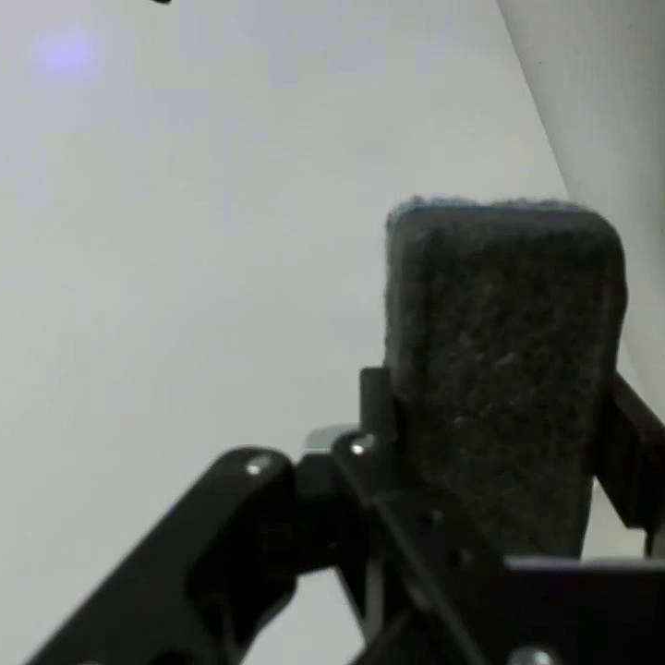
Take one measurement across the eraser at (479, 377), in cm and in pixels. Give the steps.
Actual size ~ 4.8 cm
Opposite edges: (389, 376), (611, 379)
Apparent size = sqrt((611 - 389)**2 + (379 - 376)**2) = 222 px
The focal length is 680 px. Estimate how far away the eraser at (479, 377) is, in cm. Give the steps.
Depth = focal length * actual size / apparent size = 680 * 4.8 / 222 = 14.7 cm
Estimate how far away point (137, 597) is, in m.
0.09
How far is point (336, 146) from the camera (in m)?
0.45
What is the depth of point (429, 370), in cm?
14.3
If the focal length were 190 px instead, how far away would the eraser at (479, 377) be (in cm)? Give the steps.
Depth = focal length * actual size / apparent size = 190 * 4.8 / 222 = 4.1 cm
